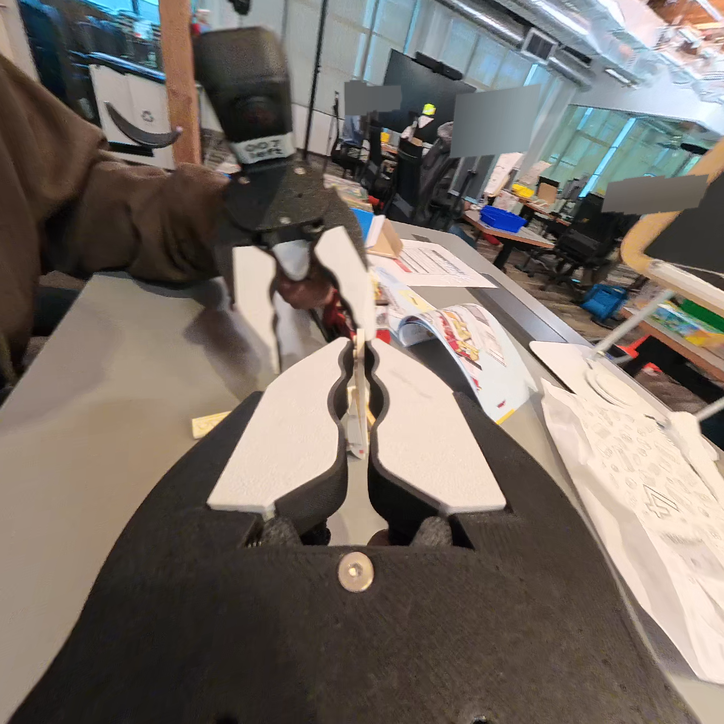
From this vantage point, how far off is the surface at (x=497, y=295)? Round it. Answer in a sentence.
The depth is 63 cm.
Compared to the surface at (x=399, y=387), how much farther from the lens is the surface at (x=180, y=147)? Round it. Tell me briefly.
About 226 cm.
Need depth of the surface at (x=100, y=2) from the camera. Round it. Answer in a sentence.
The depth is 341 cm.
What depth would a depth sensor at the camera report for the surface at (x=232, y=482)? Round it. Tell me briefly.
Looks like 7 cm.
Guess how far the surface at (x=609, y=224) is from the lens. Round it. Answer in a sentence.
It's 315 cm away.
